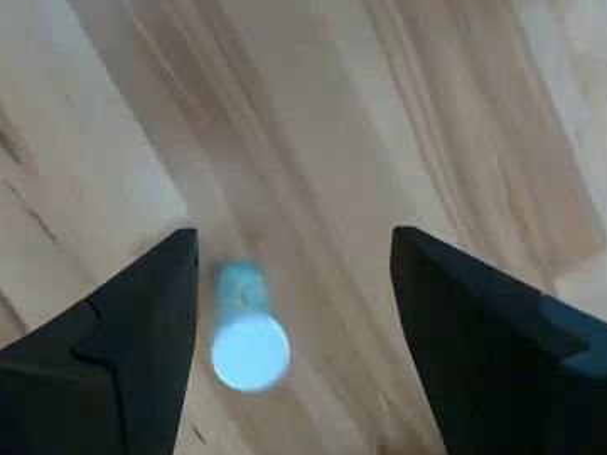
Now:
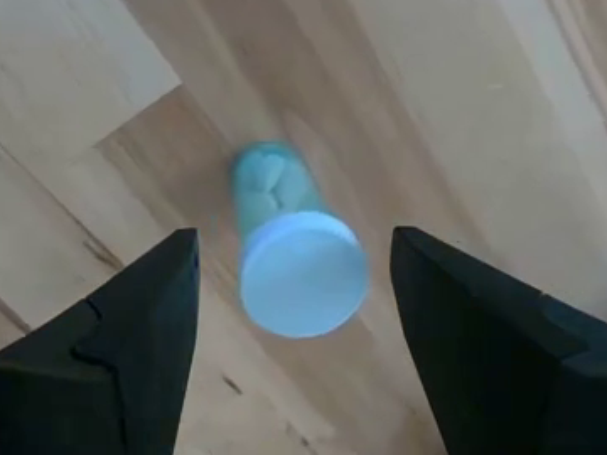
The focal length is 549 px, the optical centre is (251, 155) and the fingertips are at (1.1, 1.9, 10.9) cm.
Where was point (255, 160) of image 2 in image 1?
[232, 272]
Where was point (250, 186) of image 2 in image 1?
[227, 289]
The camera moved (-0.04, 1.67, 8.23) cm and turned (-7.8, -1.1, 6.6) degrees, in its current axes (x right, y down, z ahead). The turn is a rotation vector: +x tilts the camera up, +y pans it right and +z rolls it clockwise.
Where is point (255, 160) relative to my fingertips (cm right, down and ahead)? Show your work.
In image 1: (232, 272)
Lens distortion: small
Without the rotation = (232, 272) rotated by (7.8, 1.1, -6.6) degrees = (252, 197)
Parallax in y = 197 - 160 = 37 px
Pixels from centre = 197 - 155 = 42 px
Depth = (focal length · move down - pixels from centre · move ahead) / parallax = (549 · 1.67 - 42 · 8.23) / 37 = (916.83 - 345.66) / 37 = 571.17 / 37 = 15.4 cm
Right of the camera = (x - centre x) · depth / focal length = (255 - 251) · 15.4 / 549 = 0.1 cm
Down from the camera = (y - centre y) · depth / focal length = (160 - 155) · 15.4 / 549 = 0.1 cm
Offset = (right, down, depth) - fingertips = (0.1, 0.1, 15.4) - (1.1, 1.9, 10.9) = (-1.0, -1.8, 4.5) cm
Between the fingers? no
